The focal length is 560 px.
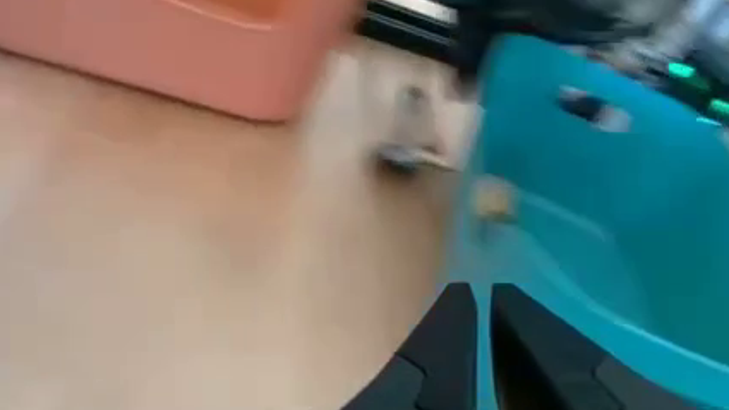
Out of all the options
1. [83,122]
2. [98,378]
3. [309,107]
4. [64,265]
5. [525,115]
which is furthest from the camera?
[309,107]

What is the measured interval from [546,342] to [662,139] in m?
0.363

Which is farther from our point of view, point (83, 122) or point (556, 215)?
point (556, 215)

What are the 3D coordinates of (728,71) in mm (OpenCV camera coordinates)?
(1907, -705, 2758)

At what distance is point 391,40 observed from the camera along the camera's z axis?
60.3cm

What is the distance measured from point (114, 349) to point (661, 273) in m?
0.348

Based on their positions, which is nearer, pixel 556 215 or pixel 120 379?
pixel 120 379

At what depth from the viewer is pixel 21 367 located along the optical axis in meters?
0.228

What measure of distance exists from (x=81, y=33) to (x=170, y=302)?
183 millimetres

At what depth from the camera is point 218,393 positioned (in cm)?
24.5

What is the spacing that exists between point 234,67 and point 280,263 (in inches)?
5.38

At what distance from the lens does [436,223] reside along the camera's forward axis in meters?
0.391

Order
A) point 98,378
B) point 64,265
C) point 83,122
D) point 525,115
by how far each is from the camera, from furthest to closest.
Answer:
point 525,115, point 83,122, point 64,265, point 98,378

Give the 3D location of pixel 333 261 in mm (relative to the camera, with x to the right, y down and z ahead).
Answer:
(-17, 33, 329)

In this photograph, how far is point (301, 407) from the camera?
25.2 centimetres

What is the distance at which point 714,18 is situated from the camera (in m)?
2.968

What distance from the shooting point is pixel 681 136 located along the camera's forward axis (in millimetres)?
373

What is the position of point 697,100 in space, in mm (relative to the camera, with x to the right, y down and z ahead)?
(1776, -561, 2823)

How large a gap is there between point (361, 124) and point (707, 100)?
2.978 metres

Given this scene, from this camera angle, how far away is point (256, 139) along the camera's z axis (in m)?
0.393

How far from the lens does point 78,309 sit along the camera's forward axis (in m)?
0.254

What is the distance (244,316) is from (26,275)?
0.095 metres

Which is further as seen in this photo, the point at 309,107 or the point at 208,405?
the point at 309,107
